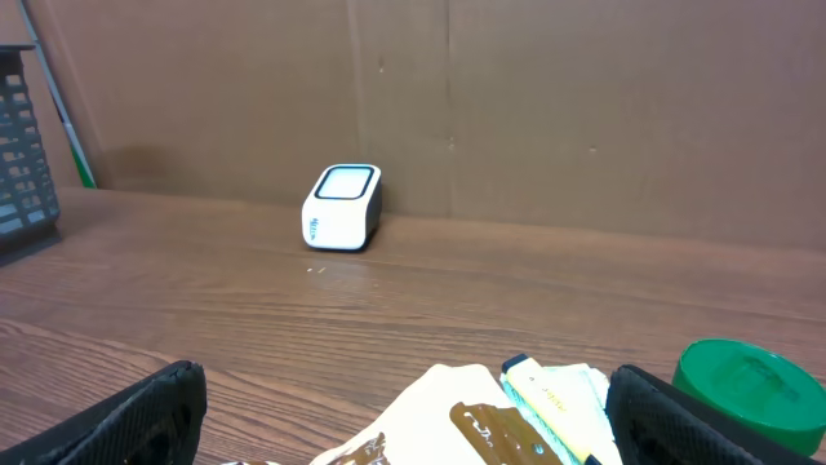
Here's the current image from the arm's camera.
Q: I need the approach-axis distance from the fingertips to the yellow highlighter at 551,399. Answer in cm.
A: Around 13.7 cm
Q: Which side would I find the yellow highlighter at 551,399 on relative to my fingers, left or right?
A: Right
